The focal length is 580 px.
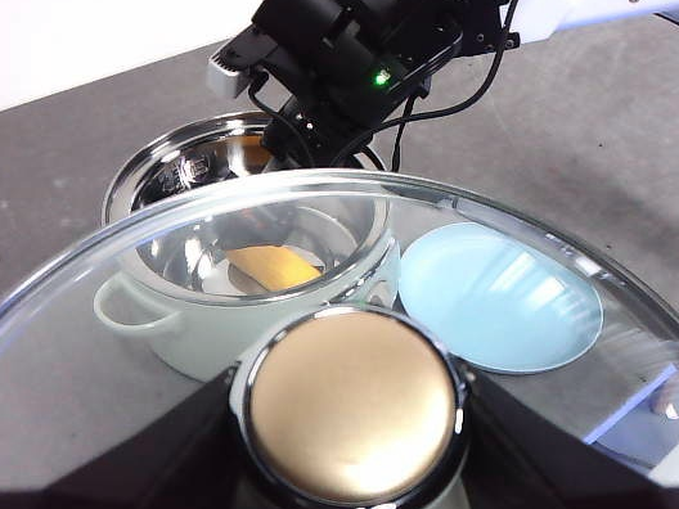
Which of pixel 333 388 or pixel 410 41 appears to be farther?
pixel 410 41

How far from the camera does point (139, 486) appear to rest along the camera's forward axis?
0.262 feet

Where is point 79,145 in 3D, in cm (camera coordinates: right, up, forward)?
(-33.3, 13.9, 75.8)

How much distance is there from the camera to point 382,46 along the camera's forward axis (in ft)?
1.27

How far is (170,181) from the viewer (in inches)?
21.24

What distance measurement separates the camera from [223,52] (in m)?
0.41

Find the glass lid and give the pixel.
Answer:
(507, 247)

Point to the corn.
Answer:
[269, 264]

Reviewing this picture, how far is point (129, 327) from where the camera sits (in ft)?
1.44

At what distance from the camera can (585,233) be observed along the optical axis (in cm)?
63.7

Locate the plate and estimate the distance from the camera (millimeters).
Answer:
(500, 300), 546 millimeters

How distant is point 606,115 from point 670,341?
2.301ft

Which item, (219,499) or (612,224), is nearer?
(219,499)

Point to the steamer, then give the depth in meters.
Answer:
(187, 338), 0.445 meters

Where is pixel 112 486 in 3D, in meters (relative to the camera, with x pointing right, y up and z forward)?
(-0.031, -0.032, 0.080)

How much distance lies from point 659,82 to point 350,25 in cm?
64.6

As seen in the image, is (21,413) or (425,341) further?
(21,413)

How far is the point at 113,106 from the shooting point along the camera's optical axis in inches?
32.21

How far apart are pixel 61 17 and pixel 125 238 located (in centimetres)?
73.9

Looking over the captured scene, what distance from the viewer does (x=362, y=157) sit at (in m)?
0.55

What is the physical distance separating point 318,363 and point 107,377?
45.1 cm
